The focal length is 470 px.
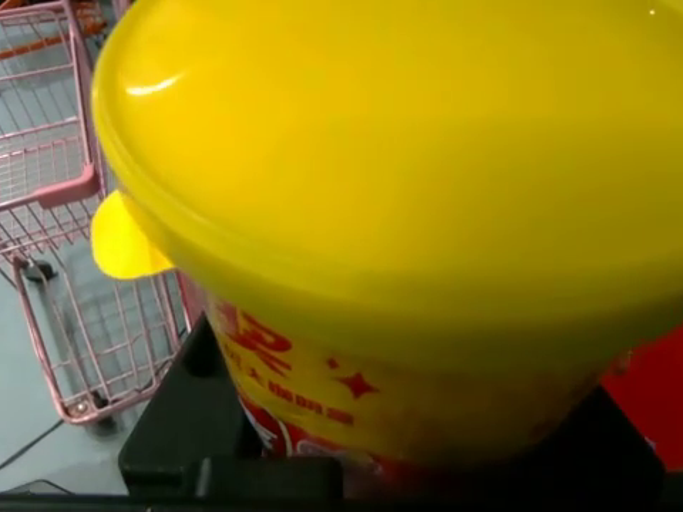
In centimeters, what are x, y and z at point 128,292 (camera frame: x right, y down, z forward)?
(-60.0, 10.4, 129.5)

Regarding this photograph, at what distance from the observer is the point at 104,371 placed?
1157 millimetres

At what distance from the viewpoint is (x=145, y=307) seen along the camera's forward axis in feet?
4.17

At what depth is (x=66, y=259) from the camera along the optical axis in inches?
53.67

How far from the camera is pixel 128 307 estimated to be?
4.158 feet

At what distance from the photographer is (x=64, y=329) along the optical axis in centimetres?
121.3

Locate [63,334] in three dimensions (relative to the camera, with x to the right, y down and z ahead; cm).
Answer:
(-73.9, 21.1, 121.1)

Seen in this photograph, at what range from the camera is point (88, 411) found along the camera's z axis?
107.1 centimetres

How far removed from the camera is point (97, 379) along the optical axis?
1.14 m

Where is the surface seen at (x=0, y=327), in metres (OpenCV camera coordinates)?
(-0.950, 0.201, 1.263)

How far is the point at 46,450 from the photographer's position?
108.3cm

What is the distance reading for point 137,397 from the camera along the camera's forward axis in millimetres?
1077
